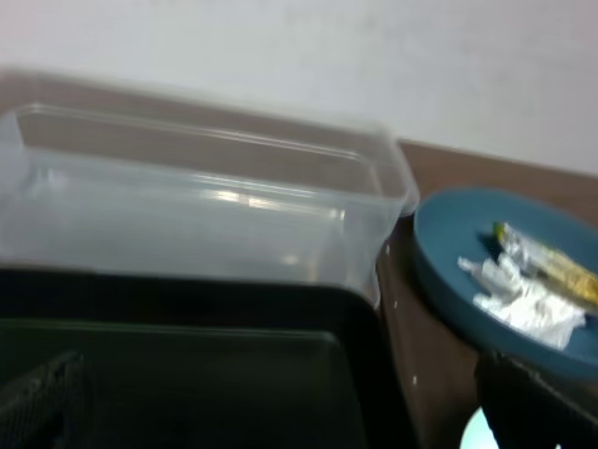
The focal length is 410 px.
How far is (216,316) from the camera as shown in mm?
274

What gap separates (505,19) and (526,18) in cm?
2.5

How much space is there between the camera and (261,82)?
0.565m

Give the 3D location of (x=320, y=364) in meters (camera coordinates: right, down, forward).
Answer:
(0.014, 0.093, 0.273)

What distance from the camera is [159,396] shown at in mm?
233

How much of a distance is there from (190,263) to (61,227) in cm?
8.9

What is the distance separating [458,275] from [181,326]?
0.788 ft

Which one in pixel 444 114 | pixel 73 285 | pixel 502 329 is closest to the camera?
pixel 73 285

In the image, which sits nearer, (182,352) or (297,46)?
(182,352)

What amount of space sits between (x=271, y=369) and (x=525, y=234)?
0.291 m

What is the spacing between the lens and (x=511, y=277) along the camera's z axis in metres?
0.338

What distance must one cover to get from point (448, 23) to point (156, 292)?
47.6cm

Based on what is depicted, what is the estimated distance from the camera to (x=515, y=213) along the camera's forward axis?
0.412 metres

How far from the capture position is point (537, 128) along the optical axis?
594mm

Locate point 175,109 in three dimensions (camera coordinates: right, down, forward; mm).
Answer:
(-119, -110, 388)

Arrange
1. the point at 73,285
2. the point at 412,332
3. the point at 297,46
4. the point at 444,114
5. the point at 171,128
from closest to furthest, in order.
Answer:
the point at 73,285 → the point at 412,332 → the point at 171,128 → the point at 297,46 → the point at 444,114

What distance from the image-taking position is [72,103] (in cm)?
34.6

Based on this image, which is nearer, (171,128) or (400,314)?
(400,314)

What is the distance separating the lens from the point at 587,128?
1.943ft

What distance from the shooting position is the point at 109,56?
1.793ft

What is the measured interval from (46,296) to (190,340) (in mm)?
94

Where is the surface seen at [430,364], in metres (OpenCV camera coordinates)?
(0.092, 0.099, 0.291)

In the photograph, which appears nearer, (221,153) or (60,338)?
(60,338)
